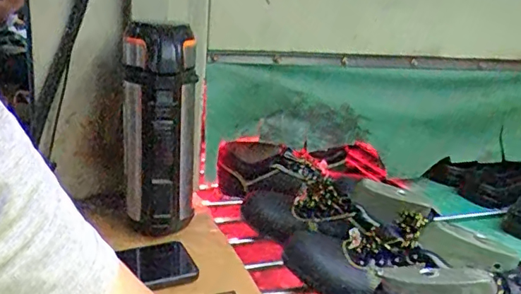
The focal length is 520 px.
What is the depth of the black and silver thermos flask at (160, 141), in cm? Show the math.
Edges: (160, 24), (160, 236)
Physical span ≈ 26.2 cm
Span in pixels = 236 − 24 = 212 px
Depth = focal length × physical span ÷ span in pixels = 520 × 26.2 ÷ 212 = 64.3 cm
